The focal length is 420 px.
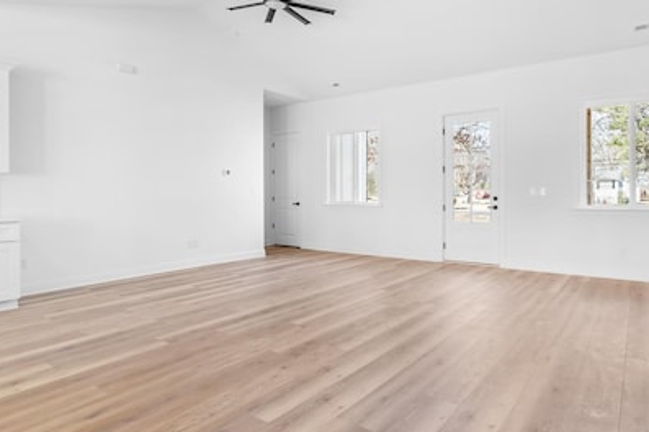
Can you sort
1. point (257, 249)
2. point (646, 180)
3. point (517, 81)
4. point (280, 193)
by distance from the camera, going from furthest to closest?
point (280, 193), point (257, 249), point (517, 81), point (646, 180)

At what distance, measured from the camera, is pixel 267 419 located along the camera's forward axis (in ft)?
7.05

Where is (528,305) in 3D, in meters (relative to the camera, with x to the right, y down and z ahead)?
(2.09, 0.90, 4.08)

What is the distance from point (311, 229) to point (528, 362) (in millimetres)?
6249

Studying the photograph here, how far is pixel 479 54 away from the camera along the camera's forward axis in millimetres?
5803

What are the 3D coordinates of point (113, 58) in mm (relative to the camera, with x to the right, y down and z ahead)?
(-2739, -2099, 5811)

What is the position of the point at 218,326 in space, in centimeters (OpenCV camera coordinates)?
(-87, 93, 370)

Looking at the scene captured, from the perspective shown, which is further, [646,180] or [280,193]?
[280,193]

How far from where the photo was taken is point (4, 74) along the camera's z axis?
4.71m

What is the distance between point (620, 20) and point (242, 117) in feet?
18.6

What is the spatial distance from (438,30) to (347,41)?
1.42m

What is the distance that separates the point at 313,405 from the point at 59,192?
458 cm

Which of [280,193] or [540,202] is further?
[280,193]

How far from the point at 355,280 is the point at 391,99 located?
3.61m

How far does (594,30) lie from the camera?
477 centimetres

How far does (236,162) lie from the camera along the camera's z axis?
24.0ft

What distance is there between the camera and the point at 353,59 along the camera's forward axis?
6.69m

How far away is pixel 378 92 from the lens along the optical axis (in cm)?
757

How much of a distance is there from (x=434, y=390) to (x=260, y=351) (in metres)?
1.29

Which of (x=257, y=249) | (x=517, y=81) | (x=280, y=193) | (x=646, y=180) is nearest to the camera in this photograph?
(x=646, y=180)

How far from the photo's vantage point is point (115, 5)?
5643 mm

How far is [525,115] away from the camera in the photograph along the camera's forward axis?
5844 millimetres
